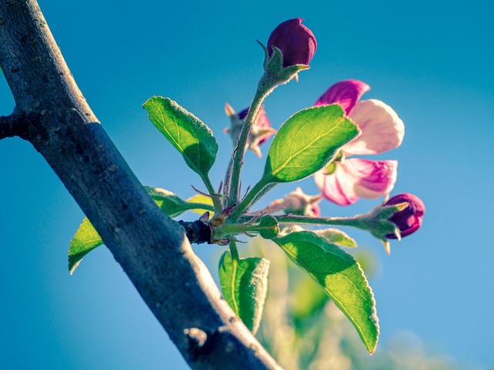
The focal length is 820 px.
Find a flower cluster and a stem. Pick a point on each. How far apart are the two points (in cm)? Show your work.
Flower cluster: at (344, 166), depth ≈ 22.2 cm
Stem: at (244, 135), depth ≈ 18.9 cm
Offset across the image ≈ 2.8 cm
Depth offset = 22.2 − 18.9 = 3.3 cm
Total distance = √(offset across the image² + depth offset²) = √(2.8² + 3.3²) = 4.3 cm
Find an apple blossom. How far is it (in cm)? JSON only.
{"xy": [368, 142], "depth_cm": 21.3}
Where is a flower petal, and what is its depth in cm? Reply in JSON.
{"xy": [375, 128], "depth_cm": 21.0}
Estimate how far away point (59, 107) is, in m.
0.154
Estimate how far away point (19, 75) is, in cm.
15.6
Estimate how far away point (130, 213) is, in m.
0.147
